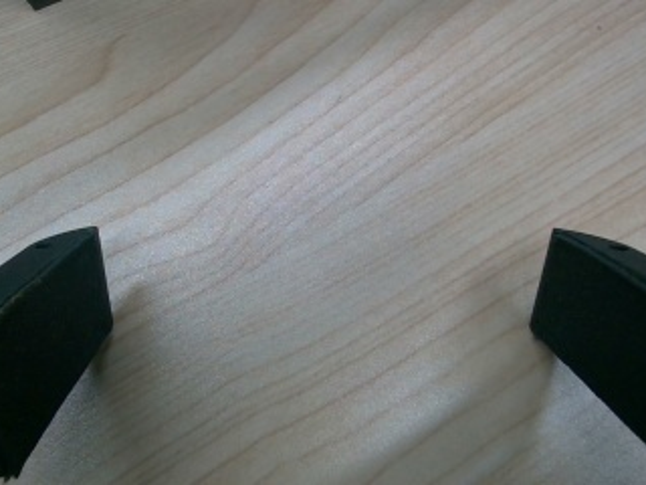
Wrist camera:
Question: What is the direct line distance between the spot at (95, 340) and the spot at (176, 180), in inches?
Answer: 2.3 inches.

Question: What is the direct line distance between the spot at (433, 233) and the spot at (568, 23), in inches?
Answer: 4.4 inches.

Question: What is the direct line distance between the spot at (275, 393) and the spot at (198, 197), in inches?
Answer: 2.4 inches.

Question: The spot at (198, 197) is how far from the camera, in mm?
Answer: 128 millimeters.

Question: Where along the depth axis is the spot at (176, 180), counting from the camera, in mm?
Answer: 129 millimeters.

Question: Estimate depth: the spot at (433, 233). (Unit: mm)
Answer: 132 millimeters.

